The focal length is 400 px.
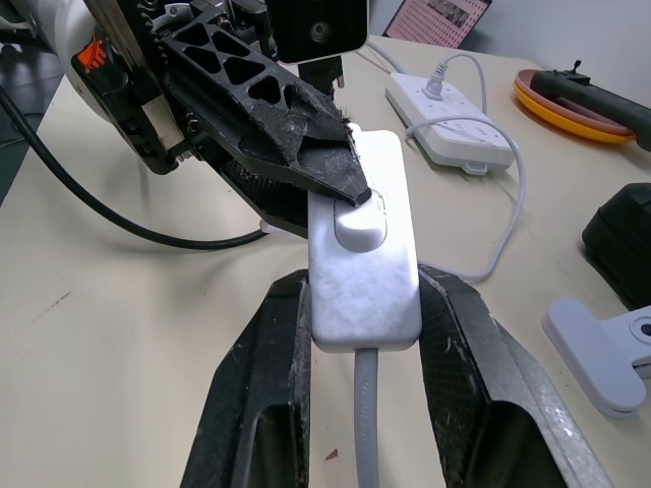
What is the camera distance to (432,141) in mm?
372

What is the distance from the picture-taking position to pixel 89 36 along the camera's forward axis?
13.4cm

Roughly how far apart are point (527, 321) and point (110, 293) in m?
0.257

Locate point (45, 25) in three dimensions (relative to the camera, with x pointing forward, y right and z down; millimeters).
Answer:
(156, -109, -86)

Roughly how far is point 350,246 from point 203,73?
0.060 m

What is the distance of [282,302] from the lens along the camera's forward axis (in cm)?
7.9

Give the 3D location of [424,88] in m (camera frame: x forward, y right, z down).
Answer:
(0.444, 0.116, -0.172)

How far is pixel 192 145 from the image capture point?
0.140 meters

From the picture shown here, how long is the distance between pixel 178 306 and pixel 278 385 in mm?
165

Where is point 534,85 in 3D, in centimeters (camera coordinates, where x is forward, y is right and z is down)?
(60.7, 32.7, -24.2)

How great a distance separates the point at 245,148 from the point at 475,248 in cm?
25.1

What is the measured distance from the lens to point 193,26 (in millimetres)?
115

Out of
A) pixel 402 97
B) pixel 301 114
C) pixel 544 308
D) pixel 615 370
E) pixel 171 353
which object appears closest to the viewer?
pixel 301 114

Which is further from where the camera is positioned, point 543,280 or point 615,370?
point 543,280

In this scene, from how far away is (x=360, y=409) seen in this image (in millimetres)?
89

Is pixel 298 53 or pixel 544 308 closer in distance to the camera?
pixel 298 53

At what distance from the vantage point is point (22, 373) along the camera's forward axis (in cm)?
17.1

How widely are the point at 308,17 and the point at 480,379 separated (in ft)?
0.480

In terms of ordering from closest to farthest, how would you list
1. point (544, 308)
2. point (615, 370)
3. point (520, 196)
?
point (615, 370), point (544, 308), point (520, 196)

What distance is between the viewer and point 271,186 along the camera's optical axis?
144mm

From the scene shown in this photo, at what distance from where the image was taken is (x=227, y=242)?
246 mm

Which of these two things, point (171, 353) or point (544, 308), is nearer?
point (171, 353)

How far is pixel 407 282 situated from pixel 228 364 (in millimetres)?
43
